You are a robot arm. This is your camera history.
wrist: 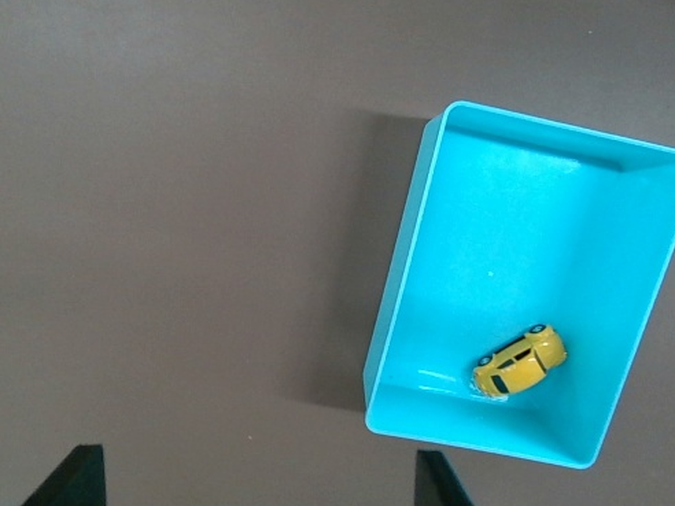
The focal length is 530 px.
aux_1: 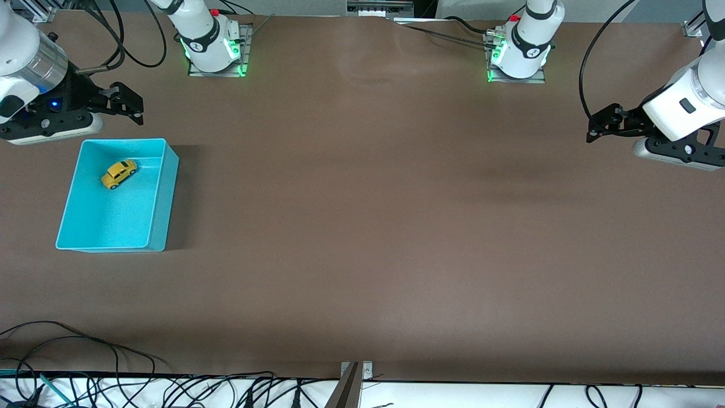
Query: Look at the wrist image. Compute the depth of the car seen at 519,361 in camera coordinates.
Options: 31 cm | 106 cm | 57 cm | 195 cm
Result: 57 cm
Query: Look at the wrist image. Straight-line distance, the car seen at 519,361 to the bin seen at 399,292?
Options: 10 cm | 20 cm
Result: 20 cm
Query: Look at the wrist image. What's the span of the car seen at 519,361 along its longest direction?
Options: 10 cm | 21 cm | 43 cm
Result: 10 cm
